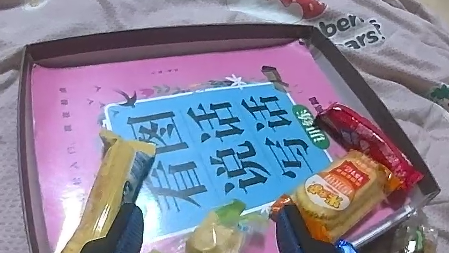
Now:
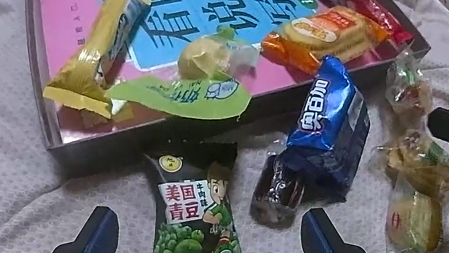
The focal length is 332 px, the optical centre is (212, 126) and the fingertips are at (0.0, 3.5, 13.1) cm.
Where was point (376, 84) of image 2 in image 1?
[383, 237]
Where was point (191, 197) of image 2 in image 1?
out of view
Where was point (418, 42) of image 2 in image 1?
[428, 183]
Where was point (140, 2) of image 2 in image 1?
[144, 158]
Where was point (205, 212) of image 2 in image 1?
out of view
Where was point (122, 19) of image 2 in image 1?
[125, 189]
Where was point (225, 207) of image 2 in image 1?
out of view
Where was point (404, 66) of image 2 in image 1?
[414, 230]
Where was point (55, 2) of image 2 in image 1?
[50, 136]
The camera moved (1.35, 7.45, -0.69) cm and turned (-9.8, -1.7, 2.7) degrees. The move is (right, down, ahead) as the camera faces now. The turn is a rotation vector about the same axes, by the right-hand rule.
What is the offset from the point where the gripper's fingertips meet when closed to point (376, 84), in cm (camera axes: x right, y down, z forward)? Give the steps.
In image 1: (383, 237)
Lens distortion: too large to triangulate
Depth ≈ 24.2 cm
Right of the camera ≈ 13.2 cm
Down from the camera ≈ -3.4 cm
From the fingertips = (right, down, depth) - fingertips = (13.2, -3.4, 24.2) - (0.0, 3.5, 13.1) = (13.2, -6.9, 11.1) cm
If I closed now, would that point be between the fingertips? no
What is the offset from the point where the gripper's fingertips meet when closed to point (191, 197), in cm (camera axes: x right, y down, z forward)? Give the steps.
In image 1: out of view, so can't triangulate
Depth ≈ 15.7 cm
Right of the camera = (x - centre x) · depth / focal length = (191 - 212) · 15.7 / 332 = -1.0 cm
Down from the camera = (y - centre y) · depth / focal length = (197 - 126) · 15.7 / 332 = 3.4 cm
From the fingertips = (right, down, depth) - fingertips = (-1.0, 3.4, 15.7) - (0.0, 3.5, 13.1) = (-1.0, -0.1, 2.6) cm
If I closed now, would that point be between the fingertips? no
